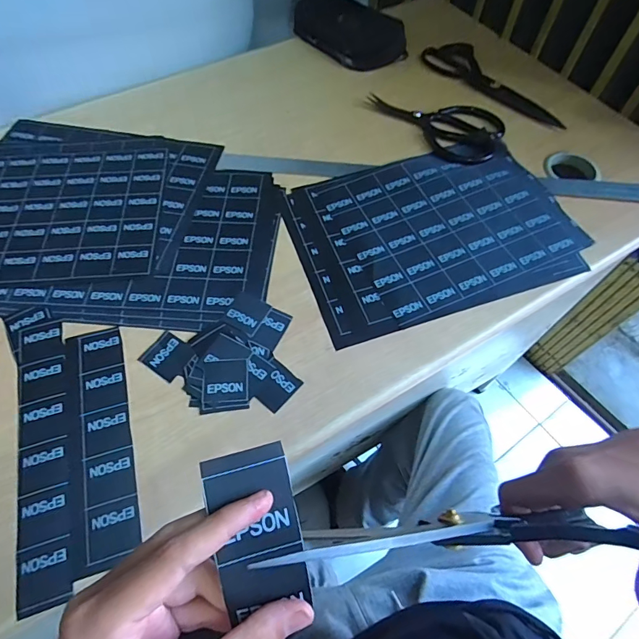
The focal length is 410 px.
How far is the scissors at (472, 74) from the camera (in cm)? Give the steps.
Edge pixels: (420, 56), (565, 127)
Real size across the line of sight ≈ 24.0 cm
Apparent size = √((565 - 420)² + (127 - 56)²) = 161 px
Distance = focal length × real size / apparent size = 410 × 24.0 / 161 = 61.1 cm
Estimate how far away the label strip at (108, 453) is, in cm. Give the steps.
Edge pixels: (99, 330), (108, 568)
Real size across the line of sight ≈ 20.7 cm
Apparent size = √((108 - 99)² + (568 - 330)²) = 238 px
Distance = focal length × real size / apparent size = 410 × 20.7 / 238 = 35.7 cm
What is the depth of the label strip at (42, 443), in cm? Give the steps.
Edge pixels: (34, 306), (46, 609)
Real size across the line of sight ≈ 26.4 cm
Apparent size = √((46 - 34)² + (609 - 306)²) = 303 px
Distance = focal length × real size / apparent size = 410 × 26.4 / 303 = 35.7 cm
